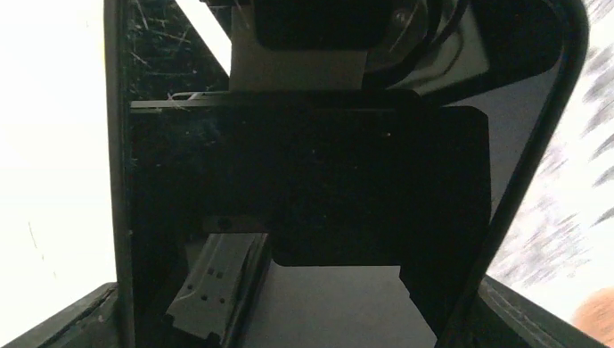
Operator: The spot at pixel <200, 238> — depth? No need to be exact.
Robot: 81 millimeters
Operator: In terms of depth, which comes first from the camera: the spot at pixel <591, 252> or the spot at pixel <286, 171>?
Robot: The spot at pixel <286, 171>
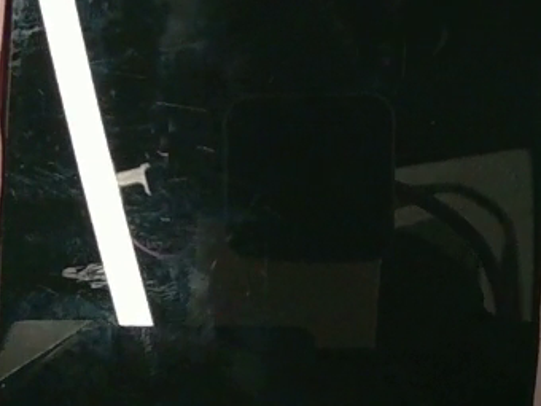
Operator: The spot at pixel <179, 203> — depth? No need to be exact.
Robot: 88 millimeters
